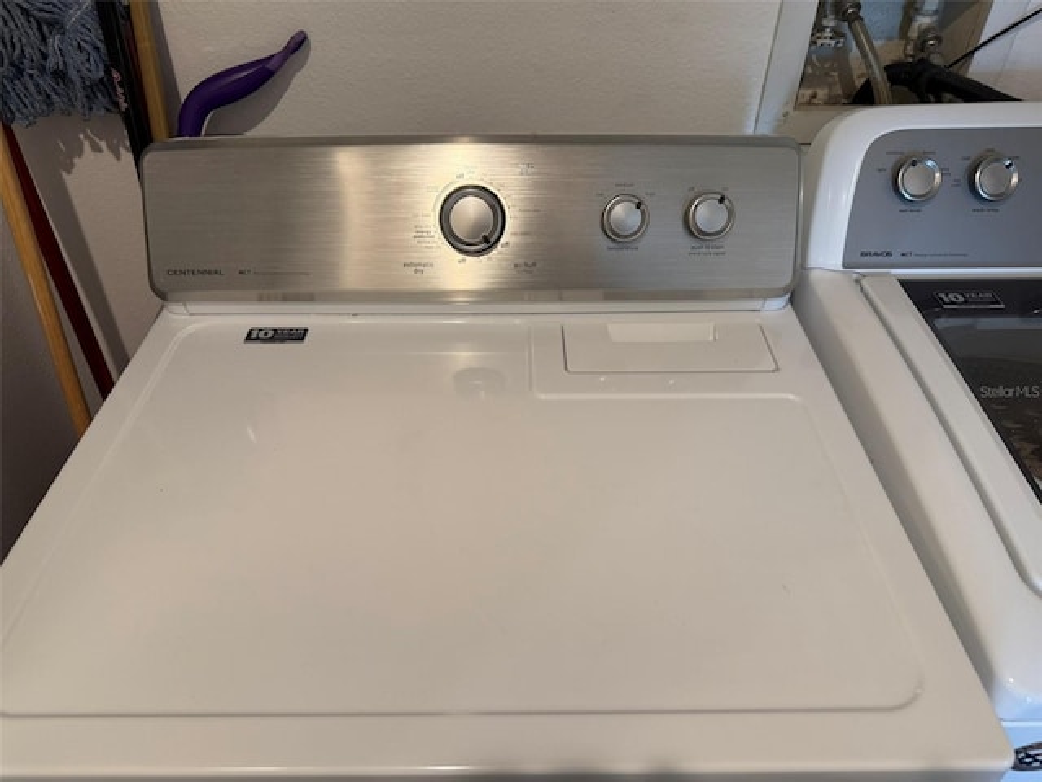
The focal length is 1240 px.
Quick check: how far is the purple plastic handle @ (232, 87) from the stainless steel control panel @ (471, 220)?
Roughly 0.39 metres in a straight line.
In the real world, how long is the stainless steel control panel @ (471, 220)?
Estimated 0.66 metres.
Tell me if the purple plastic handle is wider than 0.02 metres. (yes/no)
yes
For a 0.12 metres opening, is the round dial @ (472, 220) narrow enough? (yes/no)
yes
